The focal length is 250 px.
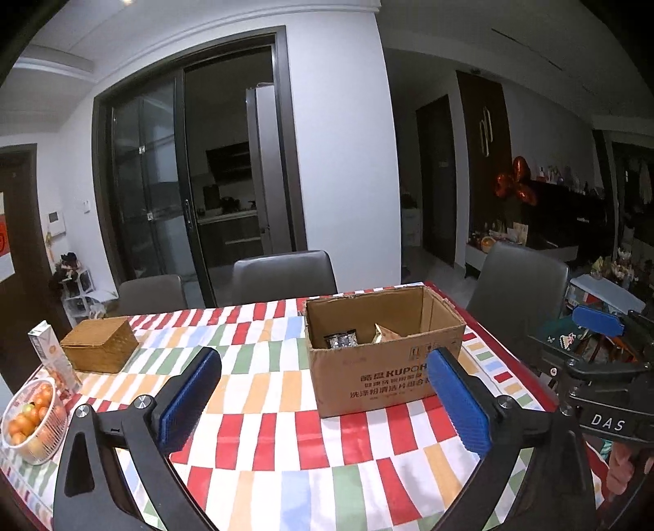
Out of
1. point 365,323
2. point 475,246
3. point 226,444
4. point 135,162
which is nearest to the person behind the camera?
point 226,444

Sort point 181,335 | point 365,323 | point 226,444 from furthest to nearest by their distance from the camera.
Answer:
point 181,335 > point 365,323 > point 226,444

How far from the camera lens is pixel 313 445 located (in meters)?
0.32

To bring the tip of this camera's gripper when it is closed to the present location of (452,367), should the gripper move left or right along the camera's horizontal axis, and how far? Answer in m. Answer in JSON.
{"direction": "right", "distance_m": 0.054}

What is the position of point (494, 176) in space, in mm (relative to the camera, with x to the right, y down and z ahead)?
(1834, -1093, 2086)

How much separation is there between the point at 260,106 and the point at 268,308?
4.601 feet

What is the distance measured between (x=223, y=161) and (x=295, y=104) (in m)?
2.47

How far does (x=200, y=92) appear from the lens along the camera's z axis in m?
2.38

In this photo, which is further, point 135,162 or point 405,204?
point 405,204

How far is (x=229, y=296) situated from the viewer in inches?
102.69

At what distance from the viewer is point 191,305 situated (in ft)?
5.80

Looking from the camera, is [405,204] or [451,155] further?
[405,204]

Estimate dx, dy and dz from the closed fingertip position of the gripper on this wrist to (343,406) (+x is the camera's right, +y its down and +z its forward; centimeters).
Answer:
(3.1, 16.7, 22.8)

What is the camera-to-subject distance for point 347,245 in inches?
60.79

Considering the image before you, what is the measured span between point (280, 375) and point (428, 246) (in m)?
3.46

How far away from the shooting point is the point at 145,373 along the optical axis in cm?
47.3

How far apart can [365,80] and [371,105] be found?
0.18 meters

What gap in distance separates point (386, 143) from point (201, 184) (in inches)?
120.62

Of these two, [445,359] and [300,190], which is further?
[300,190]

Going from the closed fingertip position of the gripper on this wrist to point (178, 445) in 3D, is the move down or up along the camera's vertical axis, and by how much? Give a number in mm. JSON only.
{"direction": "down", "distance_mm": 25}

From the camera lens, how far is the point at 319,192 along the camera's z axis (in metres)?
1.41

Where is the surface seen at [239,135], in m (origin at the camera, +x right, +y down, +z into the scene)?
(-1.174, -1.997, 2.967)

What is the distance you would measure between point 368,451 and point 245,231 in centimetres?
341.2

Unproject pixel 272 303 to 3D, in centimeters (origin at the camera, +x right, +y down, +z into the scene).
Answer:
(-16.2, 8.0, 77.9)

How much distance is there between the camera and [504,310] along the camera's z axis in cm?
73.7

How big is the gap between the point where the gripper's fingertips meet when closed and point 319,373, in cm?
21.5

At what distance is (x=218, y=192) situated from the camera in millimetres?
3417
